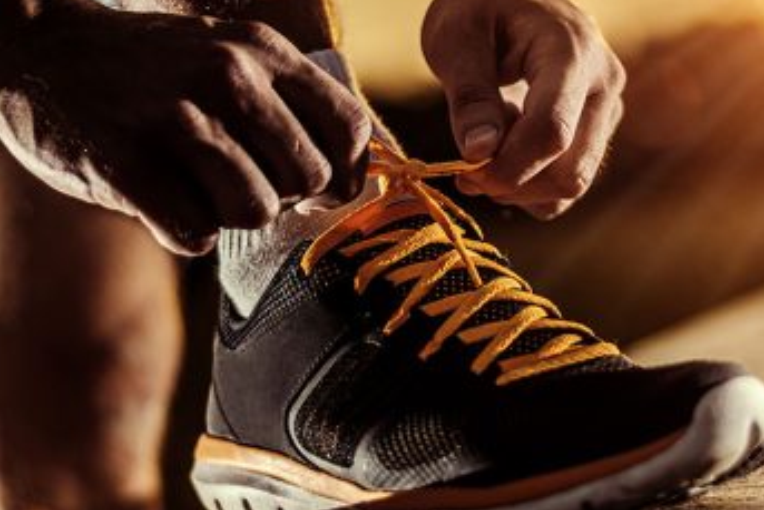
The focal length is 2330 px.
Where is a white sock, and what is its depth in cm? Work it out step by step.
Position in the image: (286, 230)
Edges: (234, 312), (350, 74)
Size in the image = √((350 − 234)² + (312 − 74)²) = 265 px
True size ≈ 13.2 cm
Depth = focal length × true size ÷ size in the image = 2330 × 13.2 ÷ 265 = 116.1 cm
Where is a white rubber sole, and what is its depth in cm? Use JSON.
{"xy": [611, 493], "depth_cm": 105.2}
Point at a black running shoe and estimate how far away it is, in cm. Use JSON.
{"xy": [448, 393], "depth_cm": 108.4}
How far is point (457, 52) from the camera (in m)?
1.140
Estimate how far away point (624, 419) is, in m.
1.055
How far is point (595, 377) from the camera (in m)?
1.078
